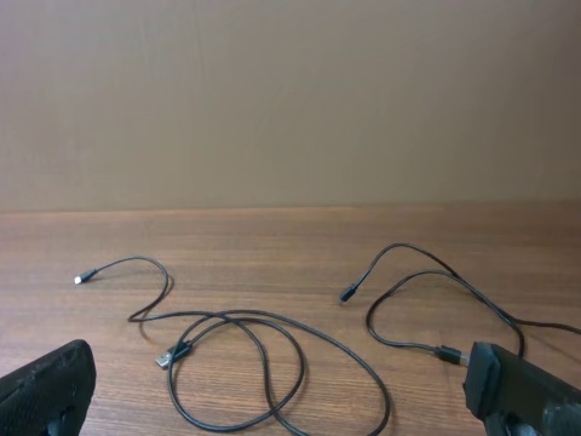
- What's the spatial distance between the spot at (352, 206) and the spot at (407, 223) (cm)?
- approx. 9.6cm
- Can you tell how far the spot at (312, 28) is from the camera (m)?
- approx. 0.514m
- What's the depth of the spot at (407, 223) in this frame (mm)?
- approx. 554mm
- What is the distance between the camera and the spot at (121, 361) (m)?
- approx. 0.356m
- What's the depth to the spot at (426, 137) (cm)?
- approx. 55.7cm
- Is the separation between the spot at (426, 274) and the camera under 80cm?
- yes
